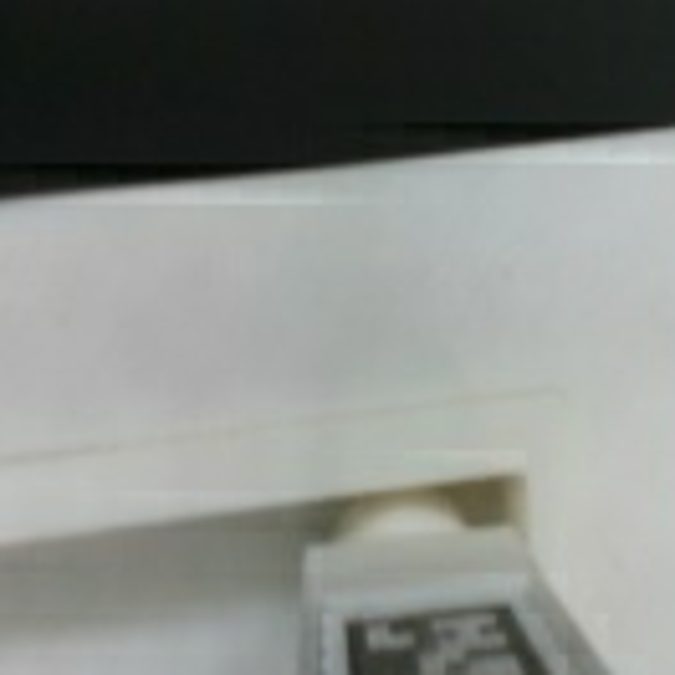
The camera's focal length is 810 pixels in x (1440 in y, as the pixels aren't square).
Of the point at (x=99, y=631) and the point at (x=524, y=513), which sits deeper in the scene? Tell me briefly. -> The point at (x=99, y=631) is more distant.
